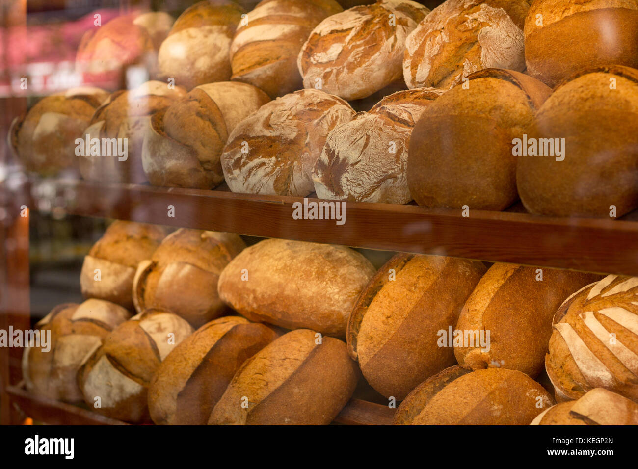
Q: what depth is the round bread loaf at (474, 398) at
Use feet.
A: ~4.5 feet
